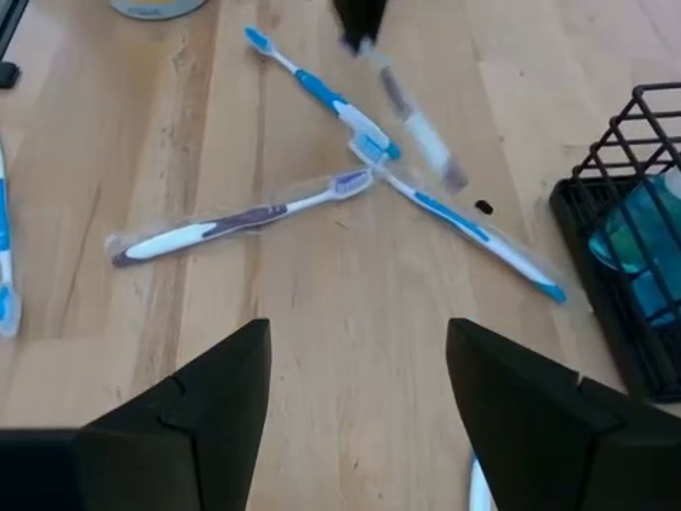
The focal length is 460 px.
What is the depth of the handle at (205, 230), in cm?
30.9
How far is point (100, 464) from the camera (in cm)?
3.7
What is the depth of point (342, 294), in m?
0.295
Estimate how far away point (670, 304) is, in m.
0.233
